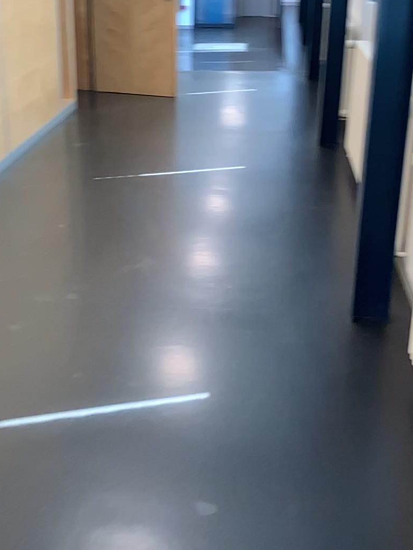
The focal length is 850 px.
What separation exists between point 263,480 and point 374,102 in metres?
1.66

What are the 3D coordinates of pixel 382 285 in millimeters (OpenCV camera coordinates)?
(753, 44, 3707)

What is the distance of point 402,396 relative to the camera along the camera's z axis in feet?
10.2

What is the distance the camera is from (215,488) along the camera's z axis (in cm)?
259

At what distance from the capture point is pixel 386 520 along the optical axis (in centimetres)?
246

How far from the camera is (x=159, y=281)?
13.3 feet

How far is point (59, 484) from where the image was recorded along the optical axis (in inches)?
102

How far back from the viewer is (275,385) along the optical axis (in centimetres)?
318

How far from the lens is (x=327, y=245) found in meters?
4.53

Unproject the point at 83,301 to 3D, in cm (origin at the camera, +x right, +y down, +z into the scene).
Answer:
(-56, 12, 385)

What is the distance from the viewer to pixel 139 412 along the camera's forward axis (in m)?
2.99

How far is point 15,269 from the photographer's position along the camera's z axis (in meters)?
4.20

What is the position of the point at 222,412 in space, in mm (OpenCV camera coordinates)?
(58, 483, 2996)
